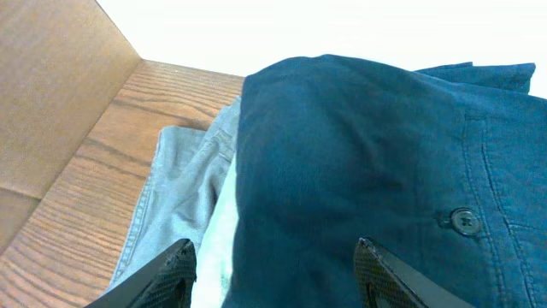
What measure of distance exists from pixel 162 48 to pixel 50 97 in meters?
0.14

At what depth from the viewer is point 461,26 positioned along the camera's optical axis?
0.19m

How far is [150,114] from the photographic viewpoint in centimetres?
34.1

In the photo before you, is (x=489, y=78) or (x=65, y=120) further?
(x=65, y=120)

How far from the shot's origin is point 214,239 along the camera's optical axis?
0.20 m

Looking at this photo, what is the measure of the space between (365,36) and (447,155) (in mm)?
116

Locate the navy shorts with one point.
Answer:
(359, 145)

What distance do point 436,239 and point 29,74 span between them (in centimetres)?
38.0

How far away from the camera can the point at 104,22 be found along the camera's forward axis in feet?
1.09

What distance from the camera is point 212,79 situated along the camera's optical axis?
1.147 feet

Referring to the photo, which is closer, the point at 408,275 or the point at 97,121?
the point at 408,275

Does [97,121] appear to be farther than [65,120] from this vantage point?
Yes

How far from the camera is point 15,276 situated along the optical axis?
10.73 inches

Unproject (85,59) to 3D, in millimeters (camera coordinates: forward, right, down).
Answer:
(323, -223, -112)

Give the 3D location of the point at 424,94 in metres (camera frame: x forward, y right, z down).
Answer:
(0.217, 0.117, -0.047)

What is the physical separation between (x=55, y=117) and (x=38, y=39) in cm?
8.0

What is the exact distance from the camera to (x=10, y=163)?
0.915 feet

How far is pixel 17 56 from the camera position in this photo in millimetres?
264
